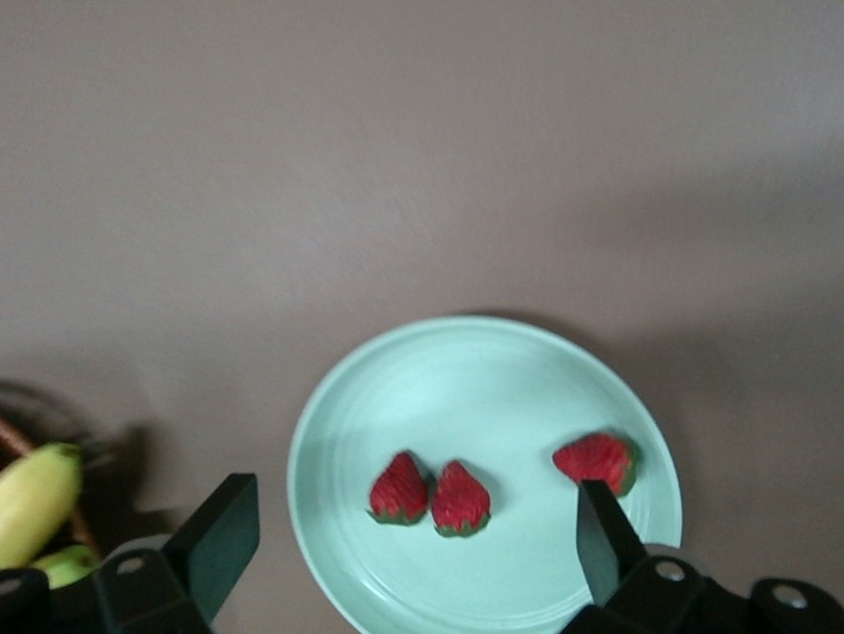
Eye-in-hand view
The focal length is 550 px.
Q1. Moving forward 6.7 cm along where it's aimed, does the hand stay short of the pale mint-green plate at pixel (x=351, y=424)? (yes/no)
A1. Yes.

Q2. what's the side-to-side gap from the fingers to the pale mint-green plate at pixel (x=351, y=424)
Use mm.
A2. Left: 46 mm.

